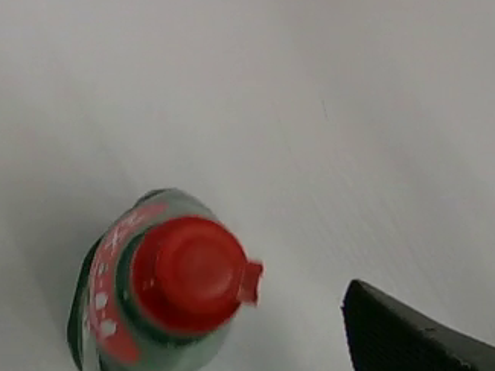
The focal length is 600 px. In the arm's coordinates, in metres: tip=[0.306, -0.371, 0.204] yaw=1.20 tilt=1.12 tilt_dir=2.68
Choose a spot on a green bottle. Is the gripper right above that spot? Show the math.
Green bottle: pixel (163, 282)
Spot straight below the gripper: (166, 295)
Error right in the image ~ -0.001 m
Error up in the image ~ 0.003 m
Image right, in the arm's axes = (cos(yaw), sin(yaw)) = (cos(1.20), sin(1.20)) = (0.362, 0.932)
Image up, in the arm's axes = (-sin(yaw), cos(yaw)) = (-0.932, 0.362)
Move = error right * image right + error up * image up = -0.001 * (0.362, 0.932) + 0.003 * (-0.932, 0.362) = (-0.003, 0.000) m
Target = tip + move = (0.306, -0.371) + (-0.003, 0.000) = (0.303, -0.371) m
Length of the move = sqrt((-0.003)**2 + 0.000**2) = 0.003 m
Lined up (within 0.02 m)? 0.003 < 0.02, so yes
